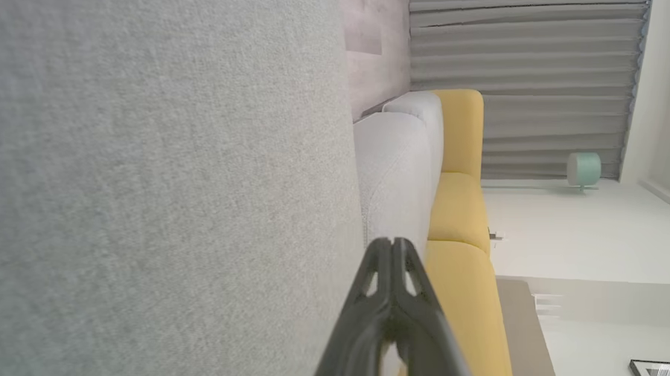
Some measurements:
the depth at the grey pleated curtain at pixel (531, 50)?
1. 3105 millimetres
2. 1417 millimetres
1. 3105 millimetres
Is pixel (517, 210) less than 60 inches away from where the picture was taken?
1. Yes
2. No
2. No
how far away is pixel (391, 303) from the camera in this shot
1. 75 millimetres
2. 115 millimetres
1. 75 millimetres
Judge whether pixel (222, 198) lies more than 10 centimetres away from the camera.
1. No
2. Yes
2. Yes
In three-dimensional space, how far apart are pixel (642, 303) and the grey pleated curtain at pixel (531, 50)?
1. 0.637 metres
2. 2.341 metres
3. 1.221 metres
2. 2.341 metres
